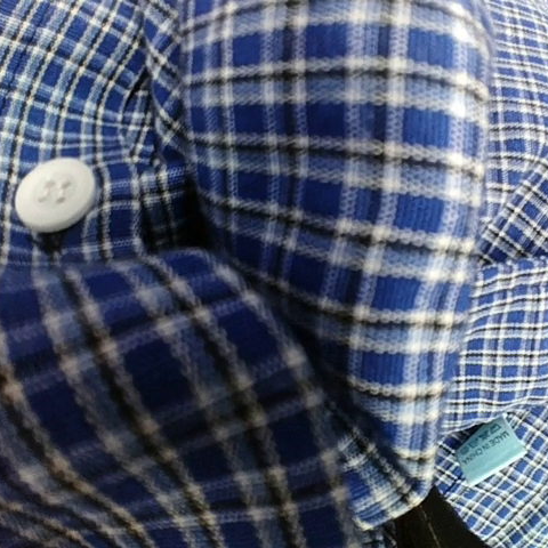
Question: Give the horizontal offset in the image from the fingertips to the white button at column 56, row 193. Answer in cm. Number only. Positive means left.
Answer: +4

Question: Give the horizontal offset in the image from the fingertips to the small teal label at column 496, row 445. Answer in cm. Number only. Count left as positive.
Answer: -5

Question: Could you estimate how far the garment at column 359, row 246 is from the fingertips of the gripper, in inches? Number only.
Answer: 3

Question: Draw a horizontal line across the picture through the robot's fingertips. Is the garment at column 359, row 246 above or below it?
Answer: above

